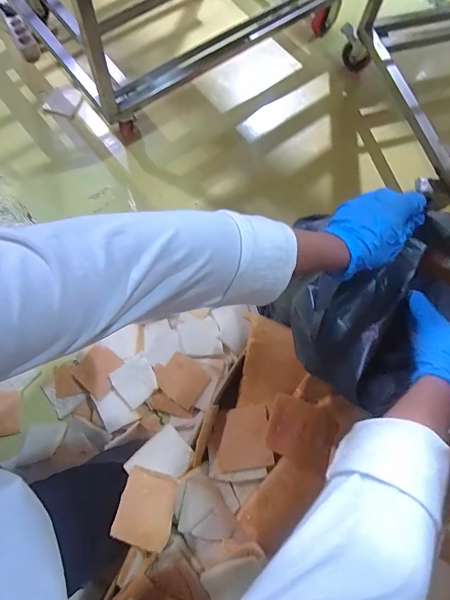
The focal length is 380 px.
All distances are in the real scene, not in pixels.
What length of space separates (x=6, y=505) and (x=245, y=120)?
1.24 metres

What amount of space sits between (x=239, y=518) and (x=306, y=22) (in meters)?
1.43

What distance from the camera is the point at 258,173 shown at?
120.7 cm

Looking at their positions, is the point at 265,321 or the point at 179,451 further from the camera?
the point at 265,321

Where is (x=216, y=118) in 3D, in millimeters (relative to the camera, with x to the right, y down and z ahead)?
(-28, -559, 1169)

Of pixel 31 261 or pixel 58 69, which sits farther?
pixel 58 69

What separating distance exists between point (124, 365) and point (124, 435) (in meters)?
0.15

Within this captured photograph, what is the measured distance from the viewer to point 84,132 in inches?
45.28

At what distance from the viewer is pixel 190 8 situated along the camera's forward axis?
1.36m

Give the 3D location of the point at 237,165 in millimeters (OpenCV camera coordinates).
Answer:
(37, -421, 1192)

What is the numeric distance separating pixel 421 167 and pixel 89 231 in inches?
48.46

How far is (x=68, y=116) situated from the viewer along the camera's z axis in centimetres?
114.4

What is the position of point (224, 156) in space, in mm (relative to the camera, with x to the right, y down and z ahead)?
(-2, -442, 1175)

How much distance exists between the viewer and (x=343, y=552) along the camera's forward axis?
0.26 metres

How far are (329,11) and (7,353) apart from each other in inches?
59.68

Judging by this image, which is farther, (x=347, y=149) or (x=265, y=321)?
(x=347, y=149)

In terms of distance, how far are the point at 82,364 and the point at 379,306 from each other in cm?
68.4

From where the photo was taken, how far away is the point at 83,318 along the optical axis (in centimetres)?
24.4

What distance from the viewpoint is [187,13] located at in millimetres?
1313

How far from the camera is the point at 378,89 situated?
1.25 m

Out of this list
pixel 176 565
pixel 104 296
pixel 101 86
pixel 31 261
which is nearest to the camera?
pixel 31 261

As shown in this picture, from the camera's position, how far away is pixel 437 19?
1116 mm

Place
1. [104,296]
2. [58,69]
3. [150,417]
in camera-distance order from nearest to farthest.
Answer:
[104,296], [150,417], [58,69]
